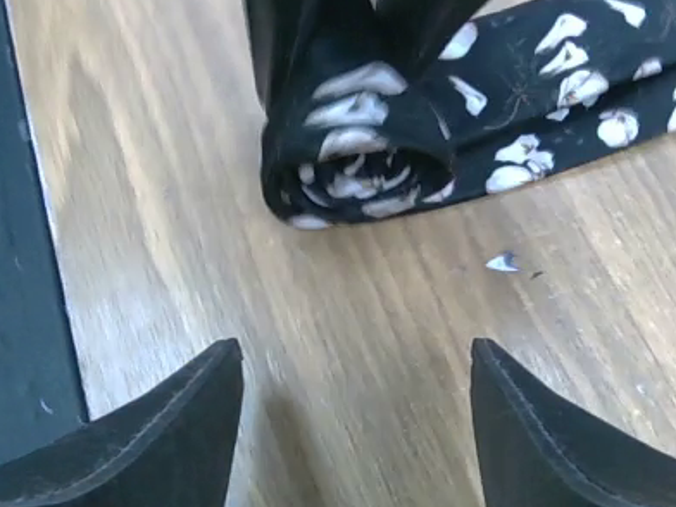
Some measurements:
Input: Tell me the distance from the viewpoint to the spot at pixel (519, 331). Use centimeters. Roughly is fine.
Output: 17
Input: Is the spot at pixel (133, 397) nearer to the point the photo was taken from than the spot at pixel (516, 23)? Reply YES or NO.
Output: YES
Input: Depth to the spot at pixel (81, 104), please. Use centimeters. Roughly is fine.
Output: 21
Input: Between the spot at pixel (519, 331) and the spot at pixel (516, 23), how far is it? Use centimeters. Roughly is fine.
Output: 9
